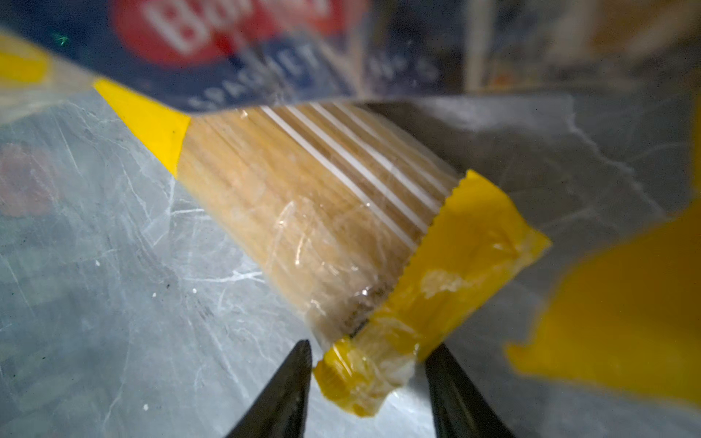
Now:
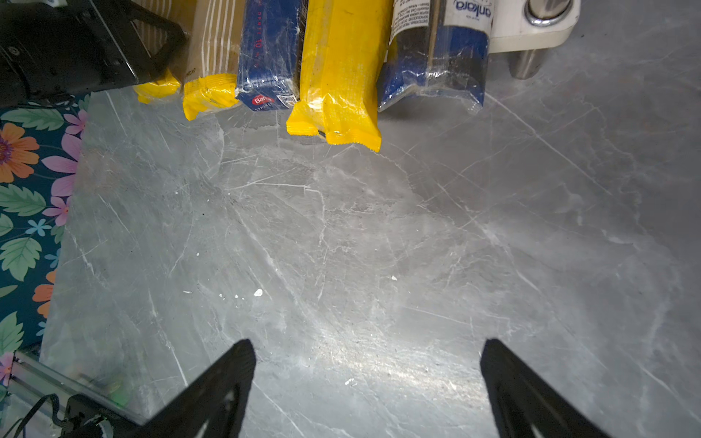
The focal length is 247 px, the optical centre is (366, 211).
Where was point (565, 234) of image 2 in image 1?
out of view
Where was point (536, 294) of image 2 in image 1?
out of view
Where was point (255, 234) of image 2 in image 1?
hidden
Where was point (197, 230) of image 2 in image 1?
[139, 355]
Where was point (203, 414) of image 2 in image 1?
on the gripper
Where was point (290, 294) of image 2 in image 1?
out of view
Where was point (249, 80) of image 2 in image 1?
out of view
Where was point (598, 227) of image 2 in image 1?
out of view
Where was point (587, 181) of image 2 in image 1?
out of view
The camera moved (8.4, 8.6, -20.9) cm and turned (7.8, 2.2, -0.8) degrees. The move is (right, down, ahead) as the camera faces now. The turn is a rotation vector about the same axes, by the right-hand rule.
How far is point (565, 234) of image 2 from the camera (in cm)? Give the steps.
Match in image 1: out of view, so can't triangulate
Estimated depth ~ 21.4 cm
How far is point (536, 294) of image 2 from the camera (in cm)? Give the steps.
Match in image 1: out of view, so can't triangulate
Estimated depth ~ 21.6 cm
